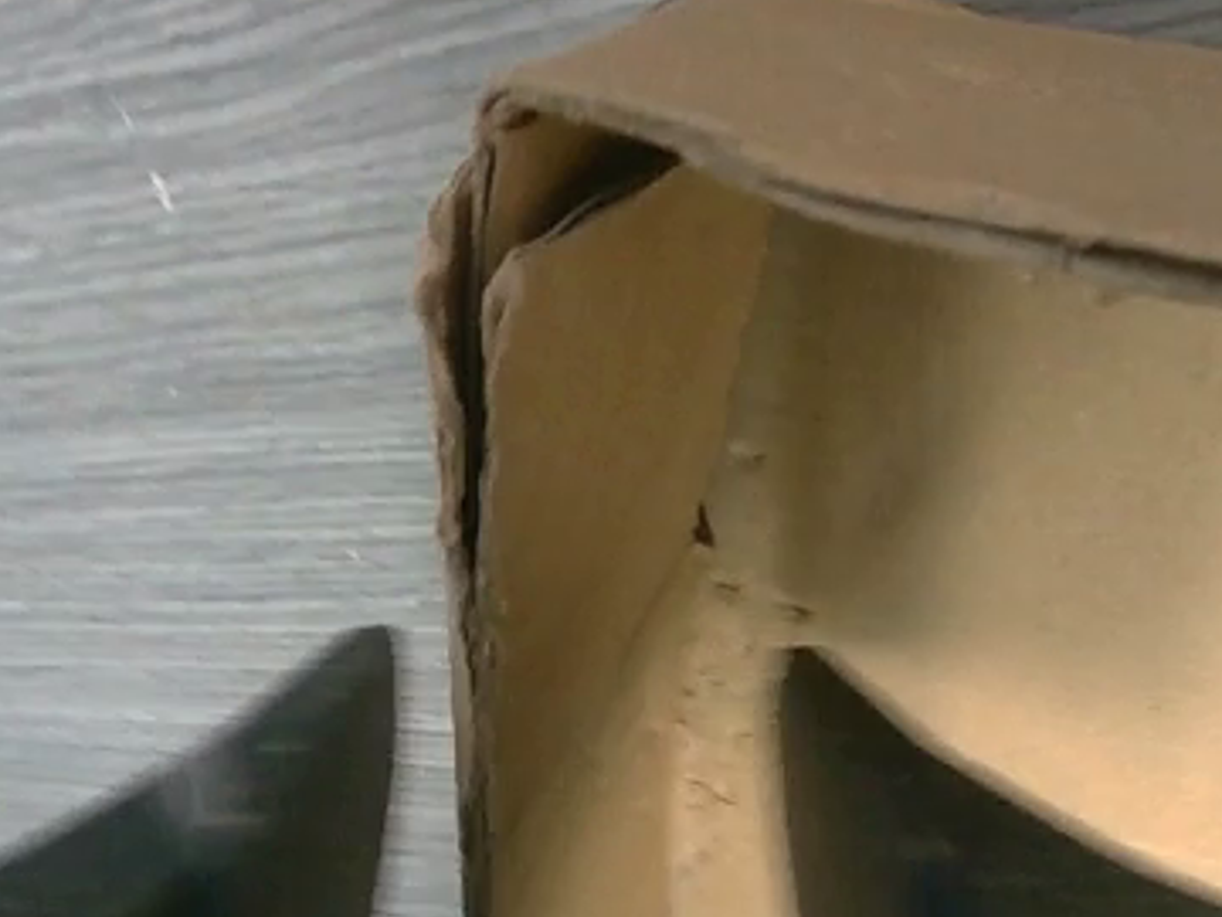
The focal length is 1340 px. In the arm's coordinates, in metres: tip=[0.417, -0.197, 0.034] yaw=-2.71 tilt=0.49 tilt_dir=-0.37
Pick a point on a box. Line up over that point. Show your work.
Box: pixel (1189, 416)
Going straight down, the gripper lands at: (623, 569)
Offset right in the picture ≈ 0.058 m
Offset up in the picture ≈ 0.034 m
Picture right, in the arm's axes = (cos(yaw), sin(yaw)) = (cos(-2.71), sin(-2.71)) = (-0.908, -0.418)
Picture up, in the arm's axes = (-sin(yaw), cos(yaw)) = (0.418, -0.908)
Move = offset right × picture right + offset up × picture up = 0.058 × (-0.908, -0.418) + 0.034 × (0.418, -0.908) = (-0.038, -0.055) m
Target = tip + move = (0.417, -0.197) + (-0.038, -0.055) = (0.379, -0.252) m
Distance to move = √((-0.038)² + (-0.055)²) = 0.067 m
Already lined up (within 0.02 m)? 0.067 ≥ 0.02, so no
